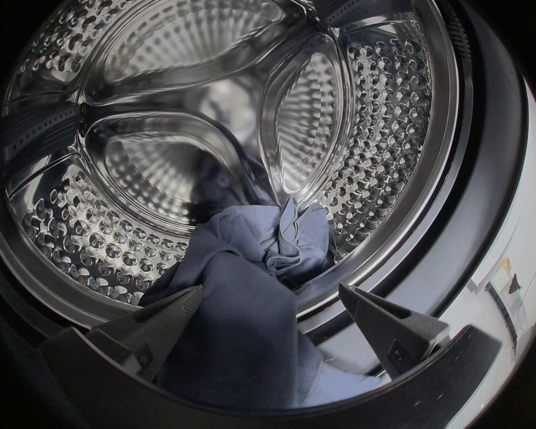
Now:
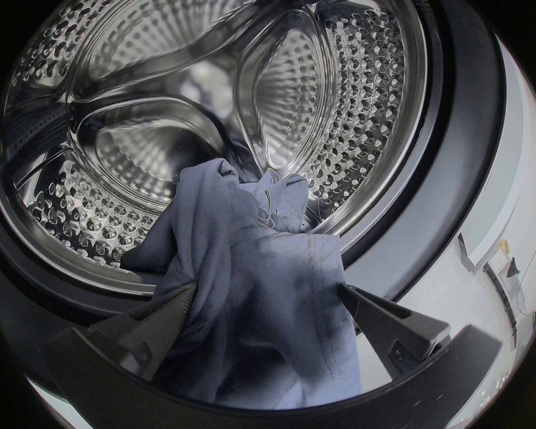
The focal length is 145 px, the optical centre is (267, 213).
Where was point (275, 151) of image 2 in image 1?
[290, 176]
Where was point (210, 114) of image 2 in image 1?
[229, 135]
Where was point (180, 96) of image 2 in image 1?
[199, 113]
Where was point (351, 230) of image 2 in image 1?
[374, 271]
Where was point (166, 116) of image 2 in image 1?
[182, 133]
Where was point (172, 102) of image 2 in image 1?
[189, 119]
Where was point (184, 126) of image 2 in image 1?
[200, 145]
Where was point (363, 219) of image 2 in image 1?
[386, 260]
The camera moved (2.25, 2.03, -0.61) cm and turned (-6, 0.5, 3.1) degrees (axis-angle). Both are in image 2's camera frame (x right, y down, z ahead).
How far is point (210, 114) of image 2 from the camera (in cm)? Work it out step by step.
Match in image 1: (229, 135)
Lens distortion: too large to triangulate
Estimated depth ≈ 19.3 cm
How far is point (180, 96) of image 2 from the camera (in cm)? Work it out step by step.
Match in image 1: (199, 113)
Lens distortion: too large to triangulate
Estimated depth ≈ 16.0 cm
